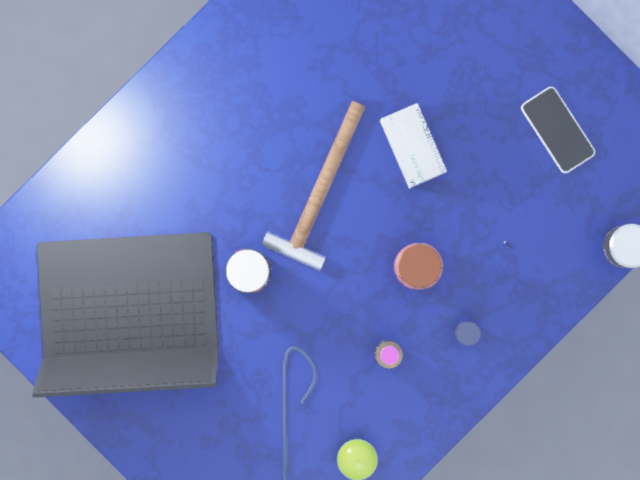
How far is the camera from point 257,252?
419.4cm

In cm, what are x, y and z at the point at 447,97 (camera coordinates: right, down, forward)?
(22.1, -24.8, 429.1)

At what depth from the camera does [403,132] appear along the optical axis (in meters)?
4.219

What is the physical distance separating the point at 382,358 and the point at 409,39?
0.566m

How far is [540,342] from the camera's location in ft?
14.054

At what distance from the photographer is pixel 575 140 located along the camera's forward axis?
4.281 m

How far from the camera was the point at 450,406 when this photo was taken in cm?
428.2

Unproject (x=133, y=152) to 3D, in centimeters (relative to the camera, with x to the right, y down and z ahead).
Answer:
(-32.4, -15.2, 429.0)

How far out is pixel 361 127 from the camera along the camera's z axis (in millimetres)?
4290

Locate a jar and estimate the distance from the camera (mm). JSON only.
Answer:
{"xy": [418, 266], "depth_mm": 4148}

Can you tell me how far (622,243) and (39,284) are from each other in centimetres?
100.4

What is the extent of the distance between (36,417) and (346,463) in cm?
94.1

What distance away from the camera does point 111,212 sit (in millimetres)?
4288

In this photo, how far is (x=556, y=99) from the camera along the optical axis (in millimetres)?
4282

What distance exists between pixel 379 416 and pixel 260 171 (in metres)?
0.472

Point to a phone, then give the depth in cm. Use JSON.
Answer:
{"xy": [558, 129], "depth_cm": 428.2}
